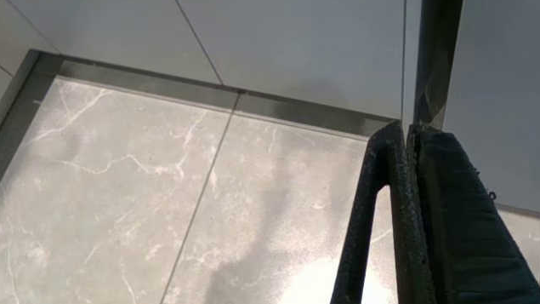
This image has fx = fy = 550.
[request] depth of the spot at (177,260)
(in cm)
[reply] About 93.8 centimeters from the camera.
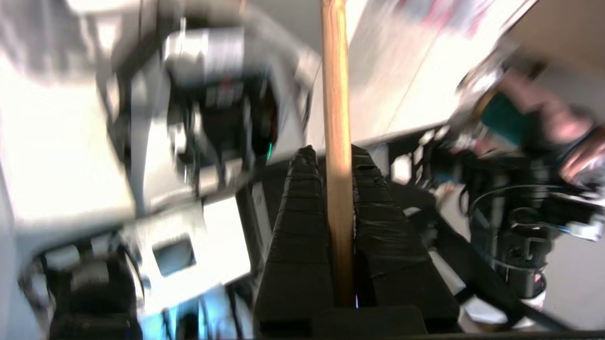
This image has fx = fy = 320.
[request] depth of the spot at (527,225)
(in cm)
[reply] About 53.1 centimeters from the camera.
